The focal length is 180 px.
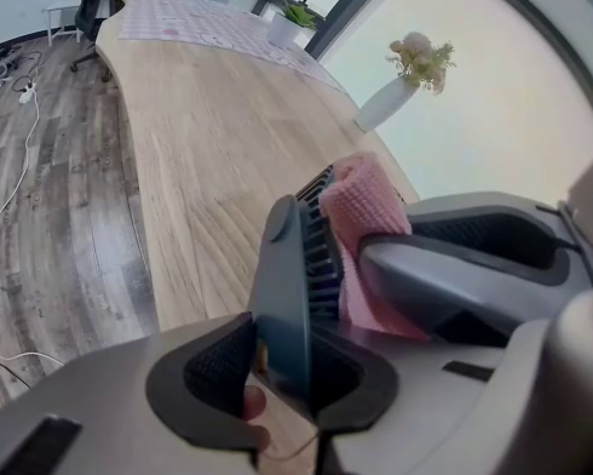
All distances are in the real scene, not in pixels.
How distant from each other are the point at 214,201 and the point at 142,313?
0.80m

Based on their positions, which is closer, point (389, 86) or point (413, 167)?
point (389, 86)

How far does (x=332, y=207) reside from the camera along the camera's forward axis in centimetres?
6.9

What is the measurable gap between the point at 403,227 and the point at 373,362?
5.2cm

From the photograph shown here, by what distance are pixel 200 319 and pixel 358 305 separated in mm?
105

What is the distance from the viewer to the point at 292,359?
0.289 ft

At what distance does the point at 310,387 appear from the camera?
77 mm

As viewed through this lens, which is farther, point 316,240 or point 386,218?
point 316,240

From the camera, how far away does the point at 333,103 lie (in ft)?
1.42

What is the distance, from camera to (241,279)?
5.55 inches

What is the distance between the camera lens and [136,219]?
2.201 ft

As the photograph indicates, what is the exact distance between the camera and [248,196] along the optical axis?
17.0 cm

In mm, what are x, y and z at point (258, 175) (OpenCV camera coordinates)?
(-40, -67, 186)

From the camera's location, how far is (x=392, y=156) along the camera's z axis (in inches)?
22.44

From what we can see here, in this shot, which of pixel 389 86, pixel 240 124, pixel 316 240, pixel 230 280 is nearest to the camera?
pixel 316 240

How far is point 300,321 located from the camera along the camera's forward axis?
0.309 feet

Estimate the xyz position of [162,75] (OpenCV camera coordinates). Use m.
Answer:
(-0.170, -0.215, 0.150)

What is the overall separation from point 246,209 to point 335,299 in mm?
111

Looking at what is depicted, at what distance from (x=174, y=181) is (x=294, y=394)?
0.17 metres

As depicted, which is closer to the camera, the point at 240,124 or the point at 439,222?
the point at 439,222

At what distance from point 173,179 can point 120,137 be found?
3.926 feet

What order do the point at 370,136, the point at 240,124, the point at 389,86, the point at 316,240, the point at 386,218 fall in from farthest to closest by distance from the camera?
the point at 370,136
the point at 389,86
the point at 240,124
the point at 316,240
the point at 386,218

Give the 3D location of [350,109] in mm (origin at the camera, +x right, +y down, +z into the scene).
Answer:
(182, -400, 503)
